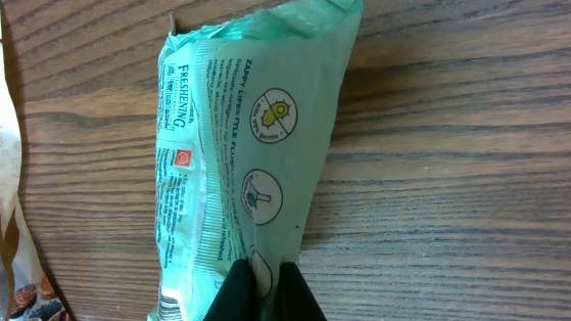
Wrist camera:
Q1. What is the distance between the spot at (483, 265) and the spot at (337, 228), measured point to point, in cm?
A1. Around 5.6 centimeters.

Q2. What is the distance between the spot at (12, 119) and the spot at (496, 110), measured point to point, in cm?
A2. Around 20.3 centimeters.

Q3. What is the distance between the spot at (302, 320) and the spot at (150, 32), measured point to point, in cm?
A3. Around 11.8 centimeters.

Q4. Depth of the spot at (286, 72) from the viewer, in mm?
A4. Approximately 85 millimeters.

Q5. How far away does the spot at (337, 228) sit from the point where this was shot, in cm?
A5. I'd say 13.7 centimeters.

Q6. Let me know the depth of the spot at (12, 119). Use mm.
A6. I'd say 152 millimeters.

